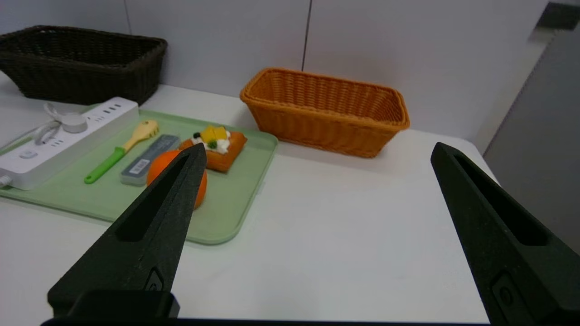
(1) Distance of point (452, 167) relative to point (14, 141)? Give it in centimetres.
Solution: 61.6 cm.
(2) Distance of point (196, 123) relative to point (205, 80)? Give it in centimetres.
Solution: 18.1 cm.
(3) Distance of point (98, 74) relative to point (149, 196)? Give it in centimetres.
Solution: 55.3 cm.
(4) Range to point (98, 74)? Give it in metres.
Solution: 0.516 m.
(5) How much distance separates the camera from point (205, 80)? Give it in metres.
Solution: 0.688 m.
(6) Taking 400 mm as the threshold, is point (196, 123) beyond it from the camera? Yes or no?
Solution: Yes.
